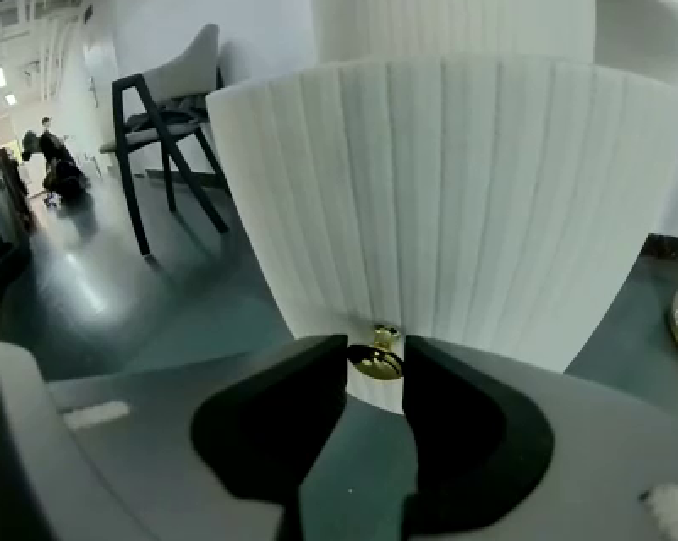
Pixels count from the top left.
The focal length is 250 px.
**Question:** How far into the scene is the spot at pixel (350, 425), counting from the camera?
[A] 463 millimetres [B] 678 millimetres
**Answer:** [A] 463 millimetres

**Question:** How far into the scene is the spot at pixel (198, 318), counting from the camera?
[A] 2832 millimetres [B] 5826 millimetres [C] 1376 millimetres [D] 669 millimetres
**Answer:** [D] 669 millimetres

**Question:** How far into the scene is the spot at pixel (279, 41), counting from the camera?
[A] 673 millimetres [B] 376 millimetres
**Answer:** [A] 673 millimetres

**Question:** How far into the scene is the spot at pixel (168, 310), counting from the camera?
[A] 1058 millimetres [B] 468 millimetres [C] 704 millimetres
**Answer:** [C] 704 millimetres

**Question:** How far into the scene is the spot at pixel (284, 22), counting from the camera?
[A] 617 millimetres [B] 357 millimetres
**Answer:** [A] 617 millimetres

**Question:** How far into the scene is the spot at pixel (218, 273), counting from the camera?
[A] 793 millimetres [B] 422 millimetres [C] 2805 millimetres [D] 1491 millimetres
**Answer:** [A] 793 millimetres

